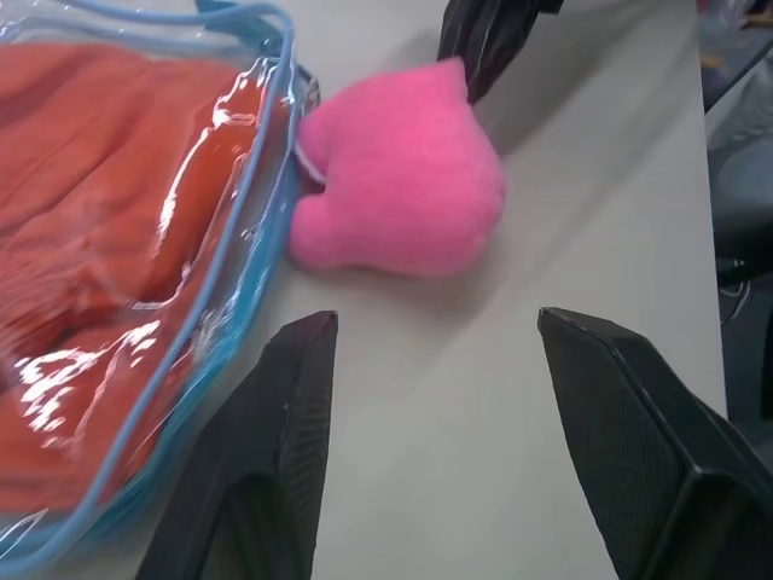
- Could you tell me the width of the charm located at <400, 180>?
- Approx. 7.9 cm.
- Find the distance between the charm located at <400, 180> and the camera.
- Approx. 17.2 cm.
